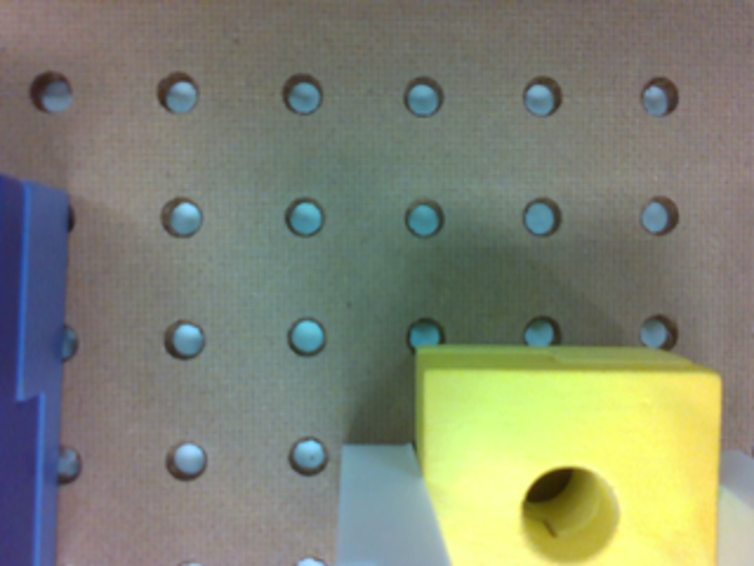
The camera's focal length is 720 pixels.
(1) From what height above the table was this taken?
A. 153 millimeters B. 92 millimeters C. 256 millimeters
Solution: A. 153 millimeters
